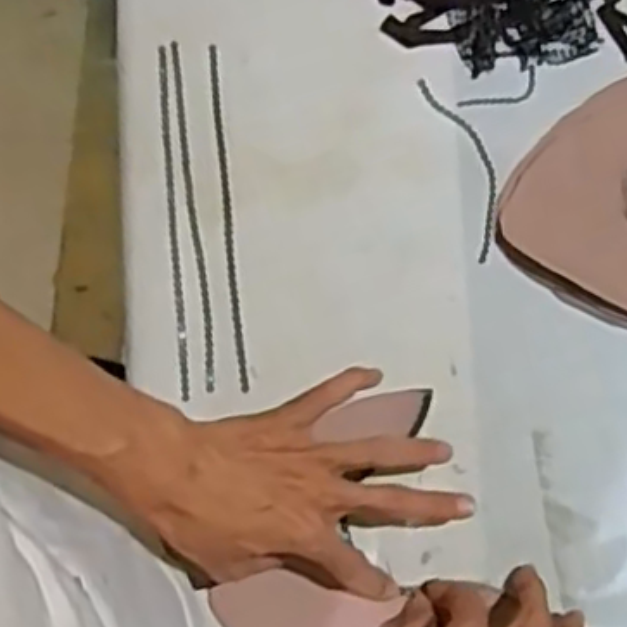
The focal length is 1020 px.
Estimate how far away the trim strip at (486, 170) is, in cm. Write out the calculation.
Endpoints: (422, 78), (485, 262)
Real span ≈ 13.0 cm
Span in the image = √((485 − 422)² + (262 − 78)²) = 194 px
Depth = focal length × real span ÷ span in the image = 1020 × 13.0 ÷ 194 = 68.4 cm
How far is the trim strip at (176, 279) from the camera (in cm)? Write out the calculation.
Endpoints: (165, 47), (181, 398)
Real span ≈ 22.8 cm
Span in the image = √((181 − 165)² + (398 − 47)²) = 351 px
Depth = focal length × real span ÷ span in the image = 1020 × 22.8 ÷ 351 = 66.3 cm
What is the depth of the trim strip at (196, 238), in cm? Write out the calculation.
Endpoints: (174, 43), (213, 389)
Real span ≈ 22.7 cm
Span in the image = √((213 − 174)² + (389 − 43)²) = 348 px
Depth = focal length × real span ÷ span in the image = 1020 × 22.7 ÷ 348 = 66.5 cm
